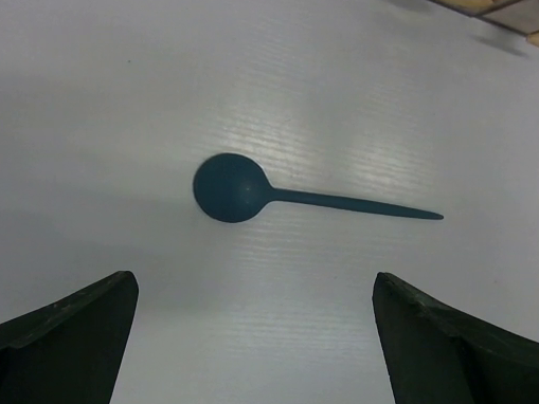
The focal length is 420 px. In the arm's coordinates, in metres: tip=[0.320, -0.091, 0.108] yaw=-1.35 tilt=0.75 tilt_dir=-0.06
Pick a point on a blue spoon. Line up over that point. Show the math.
Blue spoon: at (231, 186)
Spot straight below the gripper: (213, 231)
Error right in the picture ≈ 0.011 m
Error up in the picture ≈ 0.027 m
Picture right, in the arm's axes = (cos(yaw), sin(yaw)) = (cos(-1.35), sin(-1.35)) = (0.219, -0.976)
Picture up, in the arm's axes = (-sin(yaw), cos(yaw)) = (0.976, 0.219)
Move = error right * picture right + error up * picture up = 0.011 * (0.219, -0.976) + 0.027 * (0.976, 0.219) = (0.029, -0.005) m
Target = tip + move = (0.320, -0.091) + (0.029, -0.005) = (0.349, -0.096) m
Distance to move = sqrt(0.029^2 + (-0.005)^2) = 0.029 m
Lined up before moving (within 0.02 m)? 0.029 >= 0.02, so no
